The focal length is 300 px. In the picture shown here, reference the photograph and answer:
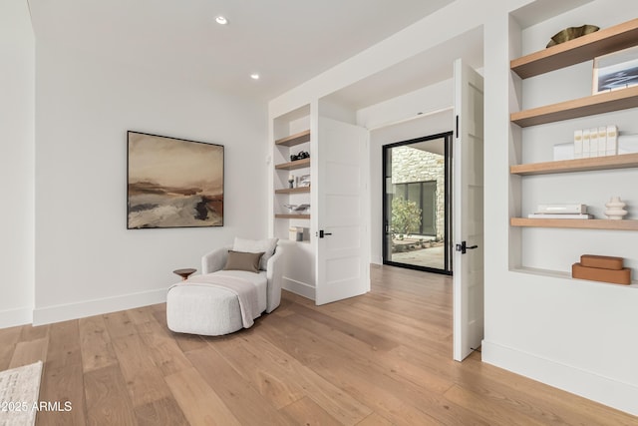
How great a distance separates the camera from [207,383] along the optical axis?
2.08m

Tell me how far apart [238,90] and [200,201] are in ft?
5.53

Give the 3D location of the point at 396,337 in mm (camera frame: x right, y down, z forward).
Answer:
(729, 1175, 2842)

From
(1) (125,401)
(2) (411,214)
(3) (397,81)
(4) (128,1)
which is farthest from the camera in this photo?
(2) (411,214)

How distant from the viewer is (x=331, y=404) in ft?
6.08

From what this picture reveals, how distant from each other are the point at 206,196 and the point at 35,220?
1.79 metres

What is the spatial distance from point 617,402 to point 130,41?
490 cm

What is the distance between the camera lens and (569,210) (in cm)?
206

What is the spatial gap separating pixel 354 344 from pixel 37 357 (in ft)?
8.54

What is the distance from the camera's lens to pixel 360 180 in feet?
14.3

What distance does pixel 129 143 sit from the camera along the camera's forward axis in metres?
3.63

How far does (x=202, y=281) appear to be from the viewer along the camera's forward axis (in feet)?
10.0

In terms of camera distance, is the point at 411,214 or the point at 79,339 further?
the point at 411,214

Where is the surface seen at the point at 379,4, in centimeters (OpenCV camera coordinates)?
(51, -175, 253)

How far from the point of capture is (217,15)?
267cm

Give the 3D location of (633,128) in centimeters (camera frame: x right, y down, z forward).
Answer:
(206, -56, 197)

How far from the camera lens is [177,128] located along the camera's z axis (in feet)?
13.2

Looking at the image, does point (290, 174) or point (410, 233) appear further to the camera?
point (410, 233)

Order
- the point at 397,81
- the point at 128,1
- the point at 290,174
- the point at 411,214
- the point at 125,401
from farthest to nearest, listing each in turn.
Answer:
the point at 411,214
the point at 290,174
the point at 397,81
the point at 128,1
the point at 125,401

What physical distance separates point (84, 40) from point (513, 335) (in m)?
4.79

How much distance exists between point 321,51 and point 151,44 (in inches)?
70.5

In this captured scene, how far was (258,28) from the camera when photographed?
2.87 meters

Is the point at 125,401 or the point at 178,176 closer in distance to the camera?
the point at 125,401
